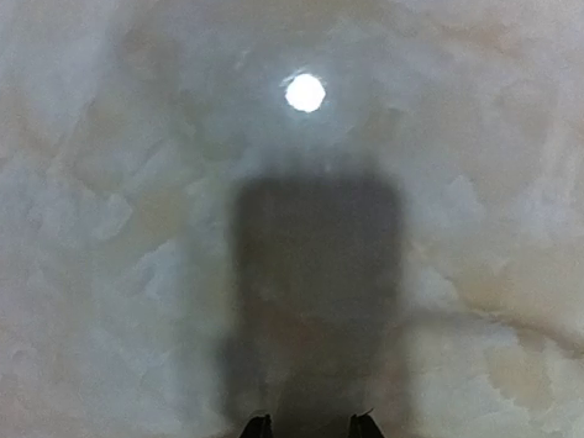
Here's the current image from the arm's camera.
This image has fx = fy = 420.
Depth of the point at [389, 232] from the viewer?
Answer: Roughly 89 mm.
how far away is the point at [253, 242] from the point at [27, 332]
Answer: Roughly 69 mm.
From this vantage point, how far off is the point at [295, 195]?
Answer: Roughly 89 mm.
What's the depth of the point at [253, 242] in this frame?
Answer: Roughly 91 mm.
